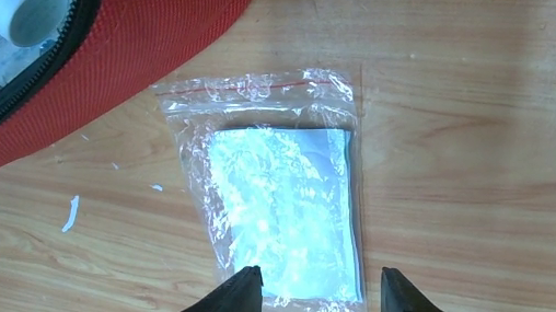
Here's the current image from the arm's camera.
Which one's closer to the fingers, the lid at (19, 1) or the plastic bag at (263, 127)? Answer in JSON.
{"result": "plastic bag"}
